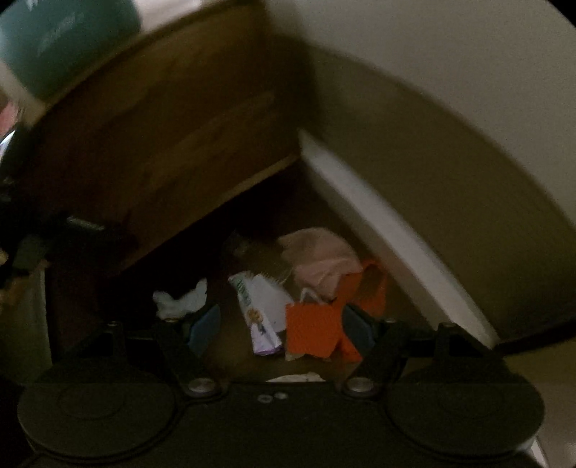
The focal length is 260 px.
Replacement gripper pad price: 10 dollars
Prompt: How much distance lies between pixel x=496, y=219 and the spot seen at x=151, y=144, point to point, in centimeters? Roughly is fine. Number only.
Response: 47

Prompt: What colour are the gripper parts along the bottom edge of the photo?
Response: Black

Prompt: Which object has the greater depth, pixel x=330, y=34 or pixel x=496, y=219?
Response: pixel x=330, y=34

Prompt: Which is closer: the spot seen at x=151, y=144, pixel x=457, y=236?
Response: pixel x=457, y=236

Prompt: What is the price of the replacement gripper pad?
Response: 10 dollars

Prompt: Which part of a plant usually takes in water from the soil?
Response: The roots

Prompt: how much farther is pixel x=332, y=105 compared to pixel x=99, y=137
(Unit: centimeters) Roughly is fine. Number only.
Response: 11

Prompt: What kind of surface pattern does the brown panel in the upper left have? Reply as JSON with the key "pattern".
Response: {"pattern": "wood grain"}

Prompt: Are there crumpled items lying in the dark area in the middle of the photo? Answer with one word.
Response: Yes

